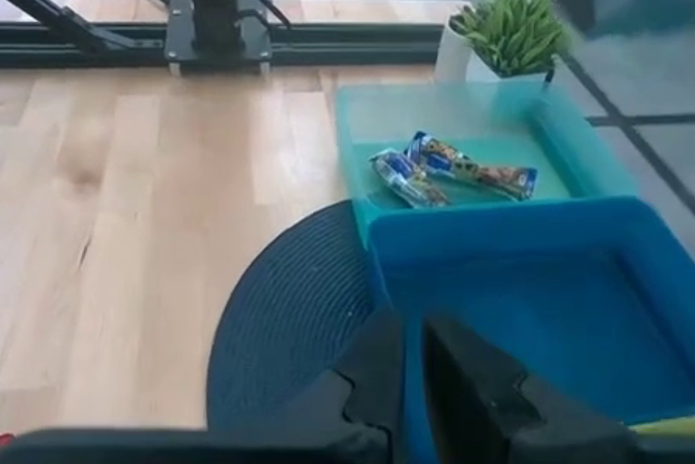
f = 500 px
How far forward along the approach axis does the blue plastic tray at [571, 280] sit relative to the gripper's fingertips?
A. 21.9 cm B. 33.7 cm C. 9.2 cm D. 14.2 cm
B
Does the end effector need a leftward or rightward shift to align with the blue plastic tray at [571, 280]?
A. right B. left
A
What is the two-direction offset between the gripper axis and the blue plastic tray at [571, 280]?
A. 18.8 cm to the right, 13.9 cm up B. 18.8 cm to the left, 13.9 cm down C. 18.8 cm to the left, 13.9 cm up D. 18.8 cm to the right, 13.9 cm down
D
